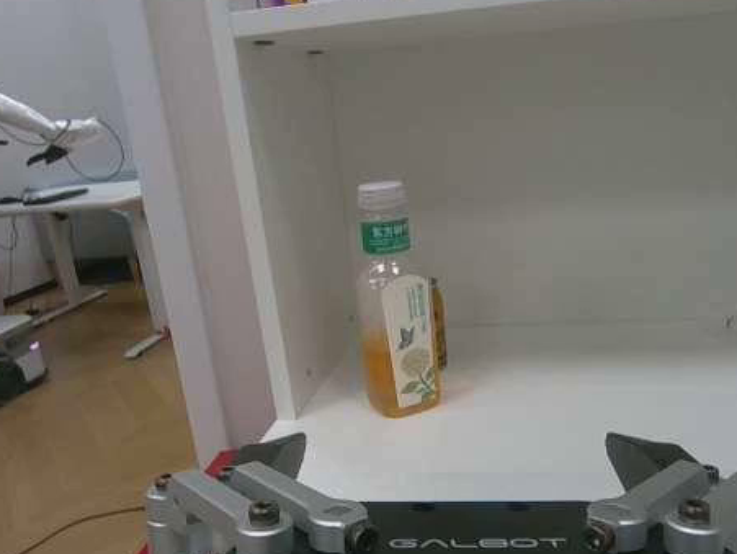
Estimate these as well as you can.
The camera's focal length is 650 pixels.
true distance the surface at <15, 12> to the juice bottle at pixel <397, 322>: 496 centimeters.
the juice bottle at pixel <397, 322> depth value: 55 centimeters.
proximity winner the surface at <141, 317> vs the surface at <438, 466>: The surface at <438, 466>.
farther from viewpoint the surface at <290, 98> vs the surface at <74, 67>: The surface at <74, 67>.
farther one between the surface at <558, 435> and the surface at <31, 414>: The surface at <31, 414>.
